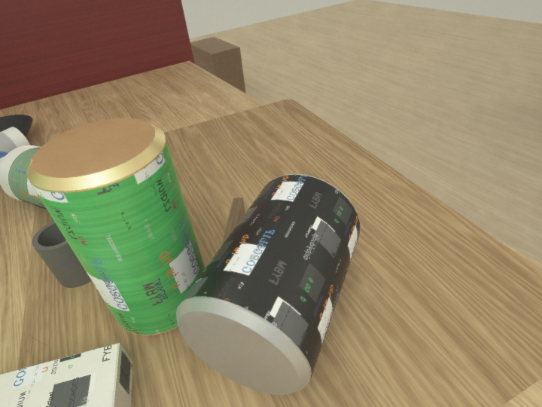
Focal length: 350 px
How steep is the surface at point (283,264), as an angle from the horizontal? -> 23 deg
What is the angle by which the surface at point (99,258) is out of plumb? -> 0 deg
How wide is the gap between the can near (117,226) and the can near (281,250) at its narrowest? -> 1.4cm
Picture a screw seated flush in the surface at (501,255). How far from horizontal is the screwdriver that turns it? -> 90 deg
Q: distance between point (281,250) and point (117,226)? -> 7.9cm
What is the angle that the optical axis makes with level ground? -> 39 deg
